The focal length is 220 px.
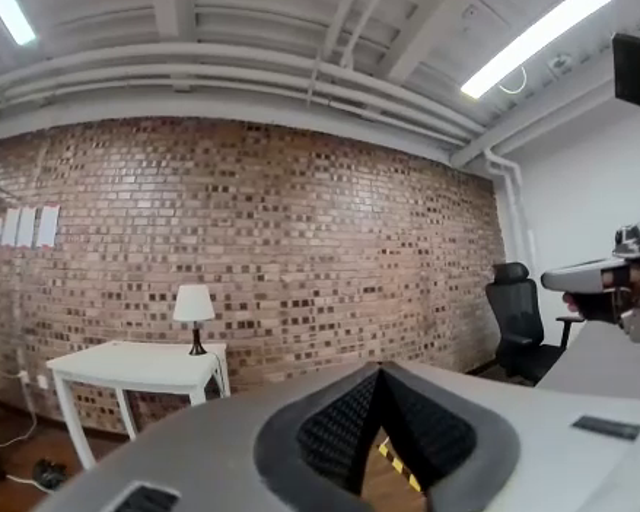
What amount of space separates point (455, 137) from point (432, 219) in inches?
37.19

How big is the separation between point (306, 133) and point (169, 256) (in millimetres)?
1311

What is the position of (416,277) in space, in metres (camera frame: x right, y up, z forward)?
(0.796, -0.187, 1.701)

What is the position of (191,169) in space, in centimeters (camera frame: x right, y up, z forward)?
(-89.0, 57.1, 139.7)

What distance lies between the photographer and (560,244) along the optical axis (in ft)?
4.490

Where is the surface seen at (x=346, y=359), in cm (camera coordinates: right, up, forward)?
(16.5, -73.6, 146.7)

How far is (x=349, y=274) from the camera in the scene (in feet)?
5.142

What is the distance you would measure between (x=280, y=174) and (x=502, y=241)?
8.427ft

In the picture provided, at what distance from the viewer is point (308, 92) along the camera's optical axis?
54.71 inches

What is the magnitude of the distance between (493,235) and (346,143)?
1970 millimetres

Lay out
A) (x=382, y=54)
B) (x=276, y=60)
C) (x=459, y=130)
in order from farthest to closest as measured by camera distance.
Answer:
1. (x=459, y=130)
2. (x=382, y=54)
3. (x=276, y=60)

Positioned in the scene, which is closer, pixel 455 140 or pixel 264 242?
pixel 264 242

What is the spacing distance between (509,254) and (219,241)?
2926 mm

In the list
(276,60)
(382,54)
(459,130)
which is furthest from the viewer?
(459,130)

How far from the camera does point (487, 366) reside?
69.13 inches

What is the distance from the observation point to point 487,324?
1.837 meters

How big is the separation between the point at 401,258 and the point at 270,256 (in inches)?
39.79

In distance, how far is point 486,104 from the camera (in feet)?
5.198

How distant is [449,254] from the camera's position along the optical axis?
1.829 metres

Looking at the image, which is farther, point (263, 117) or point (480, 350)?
point (480, 350)

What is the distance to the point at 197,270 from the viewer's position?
1.335 m

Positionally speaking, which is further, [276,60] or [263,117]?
[263,117]

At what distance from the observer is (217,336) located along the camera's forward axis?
1309mm
